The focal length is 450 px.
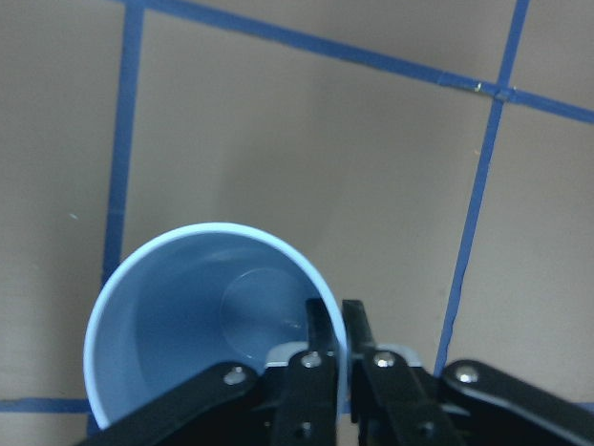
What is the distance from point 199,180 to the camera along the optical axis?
0.886ft

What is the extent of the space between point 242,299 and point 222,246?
6.3 cm

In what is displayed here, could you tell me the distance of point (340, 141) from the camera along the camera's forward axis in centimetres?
28.8

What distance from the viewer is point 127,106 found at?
0.254m

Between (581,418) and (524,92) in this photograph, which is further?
(524,92)

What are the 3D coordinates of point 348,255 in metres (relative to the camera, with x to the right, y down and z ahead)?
(0.035, 0.022, 0.303)

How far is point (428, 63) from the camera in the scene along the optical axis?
294 millimetres

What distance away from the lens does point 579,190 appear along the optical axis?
0.344 meters

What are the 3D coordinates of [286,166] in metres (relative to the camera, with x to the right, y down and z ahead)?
(-0.006, -0.036, 0.282)

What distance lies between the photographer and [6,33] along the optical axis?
0.766 ft

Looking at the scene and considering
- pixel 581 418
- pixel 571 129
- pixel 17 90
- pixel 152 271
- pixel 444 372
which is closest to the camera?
pixel 581 418

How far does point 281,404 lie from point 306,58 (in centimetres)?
23.1

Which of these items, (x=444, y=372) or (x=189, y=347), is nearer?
(x=444, y=372)

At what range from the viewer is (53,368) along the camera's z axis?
0.267m

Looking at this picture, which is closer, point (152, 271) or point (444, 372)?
point (444, 372)

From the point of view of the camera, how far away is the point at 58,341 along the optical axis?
0.872 ft

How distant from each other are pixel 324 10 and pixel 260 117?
0.077 meters

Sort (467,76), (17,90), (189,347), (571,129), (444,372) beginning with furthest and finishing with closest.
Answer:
(571,129) > (467,76) > (17,90) > (189,347) > (444,372)

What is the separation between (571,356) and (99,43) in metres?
0.417

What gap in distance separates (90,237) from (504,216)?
0.283 m

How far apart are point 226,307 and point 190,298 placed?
0.034 meters

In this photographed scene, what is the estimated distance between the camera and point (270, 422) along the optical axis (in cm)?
8.3

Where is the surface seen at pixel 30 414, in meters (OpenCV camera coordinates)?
(-0.159, 0.115, 0.268)
